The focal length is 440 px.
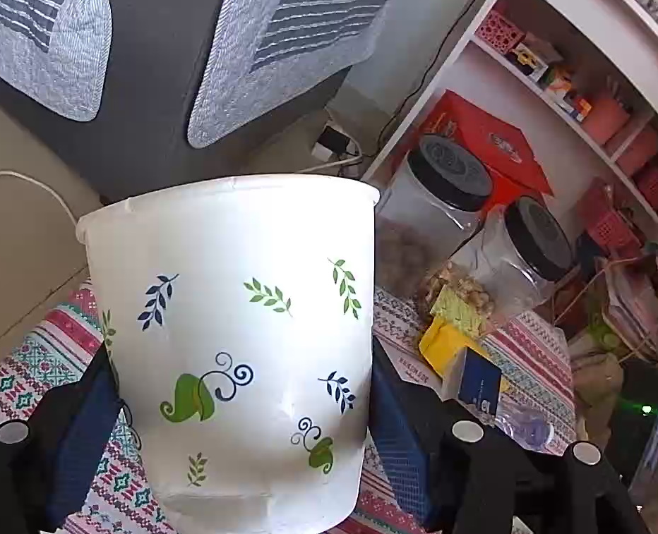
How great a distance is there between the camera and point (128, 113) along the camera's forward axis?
0.495 m

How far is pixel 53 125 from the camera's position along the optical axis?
1.876 ft

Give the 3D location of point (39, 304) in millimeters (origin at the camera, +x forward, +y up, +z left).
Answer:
(503, -59, 395)

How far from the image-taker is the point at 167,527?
240mm

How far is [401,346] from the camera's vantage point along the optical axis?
44.2 cm

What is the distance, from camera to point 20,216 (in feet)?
1.803

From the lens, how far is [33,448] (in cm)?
6.4

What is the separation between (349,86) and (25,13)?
908 mm

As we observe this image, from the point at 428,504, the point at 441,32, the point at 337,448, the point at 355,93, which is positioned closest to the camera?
the point at 428,504

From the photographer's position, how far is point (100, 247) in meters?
0.091

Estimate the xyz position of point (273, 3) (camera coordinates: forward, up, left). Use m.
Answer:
(0.435, 0.303, 0.052)

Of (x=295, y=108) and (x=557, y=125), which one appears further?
(x=557, y=125)

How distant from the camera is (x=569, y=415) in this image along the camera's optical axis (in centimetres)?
53.2

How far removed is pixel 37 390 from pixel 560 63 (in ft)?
3.789

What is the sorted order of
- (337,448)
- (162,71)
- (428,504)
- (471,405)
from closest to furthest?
(428,504)
(337,448)
(471,405)
(162,71)

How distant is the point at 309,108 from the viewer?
99.5cm

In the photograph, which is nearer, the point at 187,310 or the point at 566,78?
the point at 187,310

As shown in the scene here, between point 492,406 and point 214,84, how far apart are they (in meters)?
0.422

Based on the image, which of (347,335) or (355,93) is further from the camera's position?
(355,93)

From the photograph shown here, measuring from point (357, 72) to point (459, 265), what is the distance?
875 mm

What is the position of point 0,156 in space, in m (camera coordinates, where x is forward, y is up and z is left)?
(0.581, 0.191, 0.565)

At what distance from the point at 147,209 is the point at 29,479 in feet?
0.199
